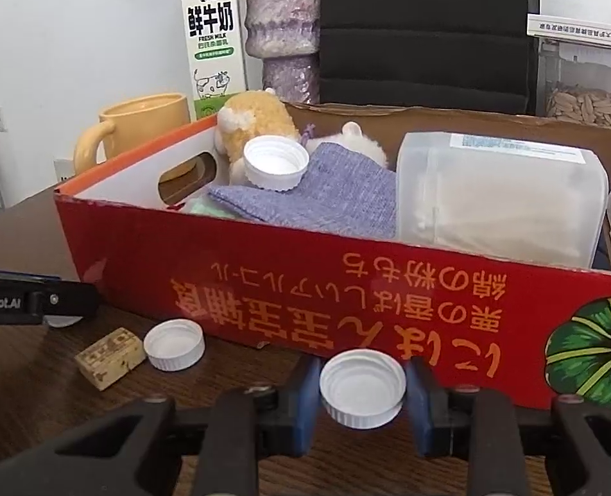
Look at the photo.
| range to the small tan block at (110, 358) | 21.1 cm |
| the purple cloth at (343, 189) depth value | 30.8 cm |
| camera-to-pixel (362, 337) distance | 19.0 cm |
